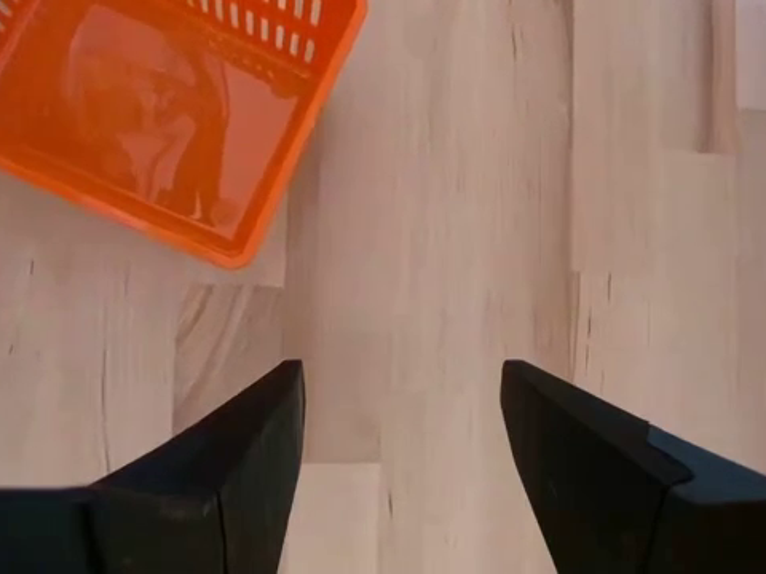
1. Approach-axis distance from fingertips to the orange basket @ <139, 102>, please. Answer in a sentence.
In the pointing direction, the distance still to close between the jaws and the orange basket @ <139, 102> is 0.14 metres.
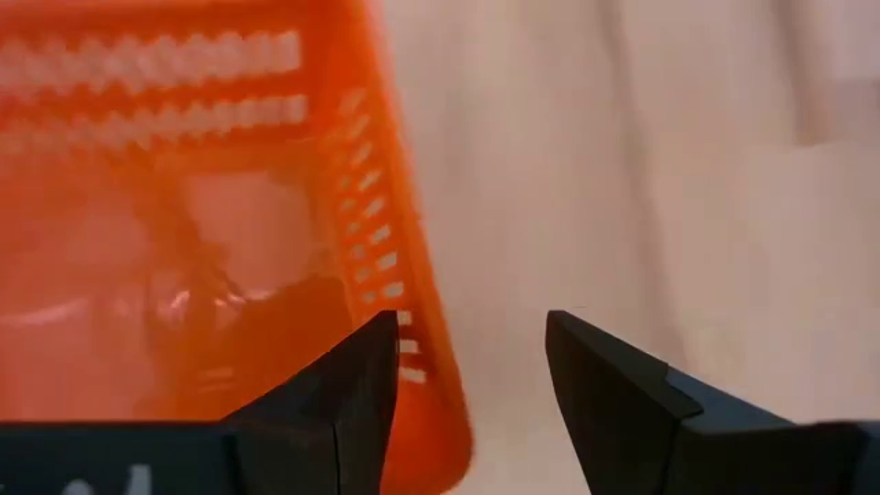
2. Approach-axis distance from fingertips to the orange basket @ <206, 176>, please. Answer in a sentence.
In the pointing direction, the distance still to close between the jaws and the orange basket @ <206, 176> is 0.04 metres.
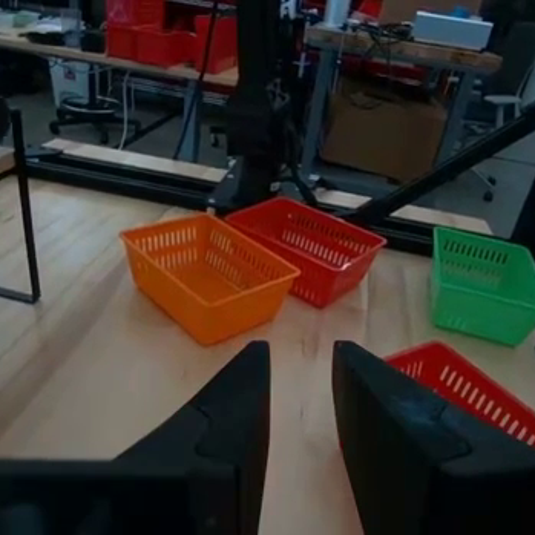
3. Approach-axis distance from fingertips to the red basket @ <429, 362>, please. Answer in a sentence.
In the pointing direction, the distance still to close between the jaws and the red basket @ <429, 362> is 0.27 metres.
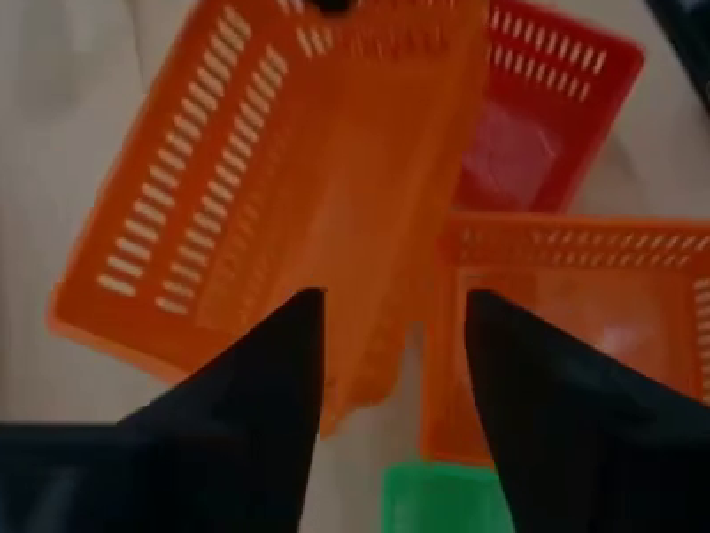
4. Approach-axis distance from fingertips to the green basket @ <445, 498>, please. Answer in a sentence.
In the pointing direction, the distance still to close between the jaws and the green basket @ <445, 498> is 0.13 metres.
